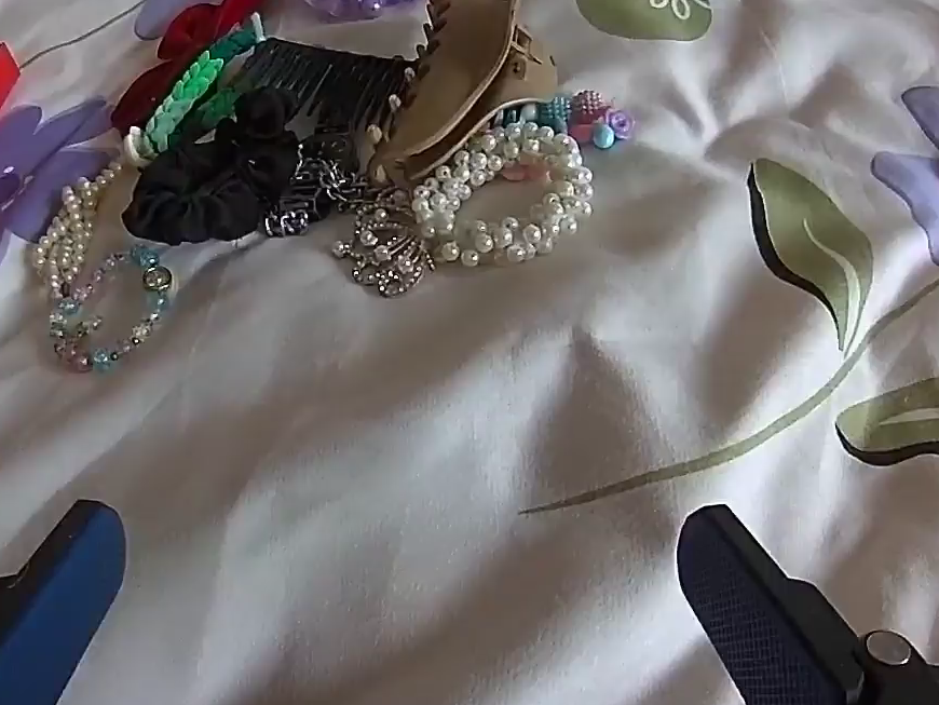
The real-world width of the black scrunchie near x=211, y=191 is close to 0.071 m.
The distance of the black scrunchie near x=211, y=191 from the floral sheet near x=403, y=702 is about 0.193 m.
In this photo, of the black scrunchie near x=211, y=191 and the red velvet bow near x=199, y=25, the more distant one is the red velvet bow.
